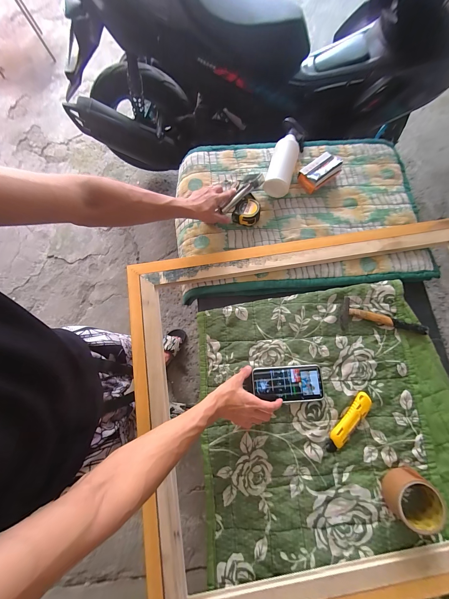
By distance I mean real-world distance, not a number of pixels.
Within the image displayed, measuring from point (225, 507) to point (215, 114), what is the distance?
4.713ft

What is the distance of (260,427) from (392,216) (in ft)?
2.16

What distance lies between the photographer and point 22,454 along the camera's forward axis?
0.24 meters

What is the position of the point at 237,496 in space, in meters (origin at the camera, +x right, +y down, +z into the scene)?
(0.027, 0.416, 0.493)

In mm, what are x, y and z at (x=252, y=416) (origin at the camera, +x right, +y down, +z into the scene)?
(57, 237, 475)

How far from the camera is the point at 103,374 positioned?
1.623ft

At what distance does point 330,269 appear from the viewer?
1.979 feet

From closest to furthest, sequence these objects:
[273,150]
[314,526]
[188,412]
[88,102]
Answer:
1. [188,412]
2. [314,526]
3. [273,150]
4. [88,102]

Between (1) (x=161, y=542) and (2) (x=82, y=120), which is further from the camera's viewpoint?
(2) (x=82, y=120)

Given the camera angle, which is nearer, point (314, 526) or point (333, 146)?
point (314, 526)

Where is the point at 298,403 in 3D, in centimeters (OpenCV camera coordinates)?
(16.8, 23.7, 53.3)

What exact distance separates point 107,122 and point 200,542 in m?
1.99

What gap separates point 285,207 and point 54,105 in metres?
2.34

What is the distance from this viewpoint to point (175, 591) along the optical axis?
1.419 ft

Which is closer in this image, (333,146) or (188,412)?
(188,412)

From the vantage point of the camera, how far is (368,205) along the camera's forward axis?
2.166 ft

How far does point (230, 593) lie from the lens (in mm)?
432

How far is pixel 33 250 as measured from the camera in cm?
152.9

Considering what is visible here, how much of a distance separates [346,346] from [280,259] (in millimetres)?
266

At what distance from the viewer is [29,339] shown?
26.0 centimetres

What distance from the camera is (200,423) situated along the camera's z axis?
41.1 cm

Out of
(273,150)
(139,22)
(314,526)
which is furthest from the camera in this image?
(139,22)

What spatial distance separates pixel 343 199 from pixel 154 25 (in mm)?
870
